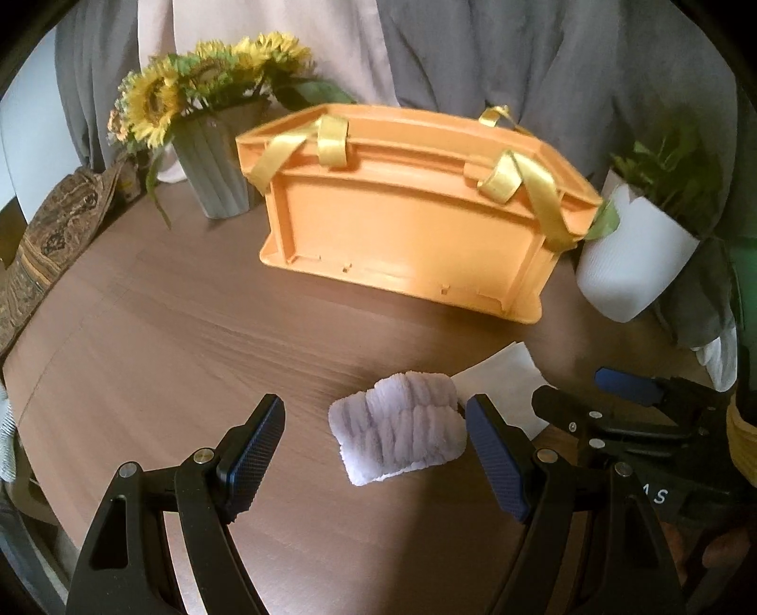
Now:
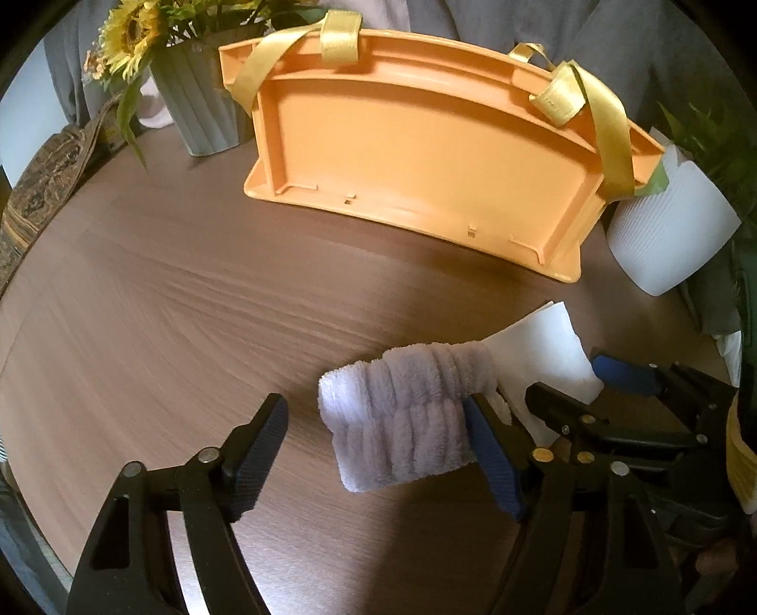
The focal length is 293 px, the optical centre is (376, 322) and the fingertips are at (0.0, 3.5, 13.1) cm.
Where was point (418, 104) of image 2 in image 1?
[395, 193]
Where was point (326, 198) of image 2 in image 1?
[328, 267]
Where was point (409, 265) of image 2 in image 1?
[395, 320]
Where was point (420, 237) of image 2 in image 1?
[403, 297]
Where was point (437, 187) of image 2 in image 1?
[414, 256]
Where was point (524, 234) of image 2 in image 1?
[489, 288]
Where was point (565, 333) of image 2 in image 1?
[526, 366]
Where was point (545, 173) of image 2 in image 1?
[498, 238]
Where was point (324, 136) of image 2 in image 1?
[324, 218]
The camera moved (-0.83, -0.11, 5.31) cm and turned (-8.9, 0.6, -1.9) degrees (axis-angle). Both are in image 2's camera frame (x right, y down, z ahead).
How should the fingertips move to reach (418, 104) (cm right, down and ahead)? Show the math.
In image 1: (395, 193)
Lens distortion: too large to triangulate
Depth by eye ~ 12.8 cm
Right of the camera ~ 2.4 cm
Down from the camera ~ -12.2 cm
From the fingertips = (right, down, depth) - fingertips = (2.4, -12.2, 12.8) - (0.0, 3.5, 13.1) = (2.4, -15.7, -0.3) cm
Would closing now pinch that exact spot? no
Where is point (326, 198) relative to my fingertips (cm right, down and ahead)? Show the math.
In image 1: (328, 267)
Lens distortion: too large to triangulate
Depth by eye ~ 20.4 cm
Right of the camera ~ -3.7 cm
Down from the camera ~ -9.4 cm
From the fingertips = (right, down, depth) - fingertips = (-3.7, -9.4, 20.4) - (0.0, 3.5, 13.1) = (-3.7, -12.9, 7.3) cm
Would closing now pinch that exact spot? no
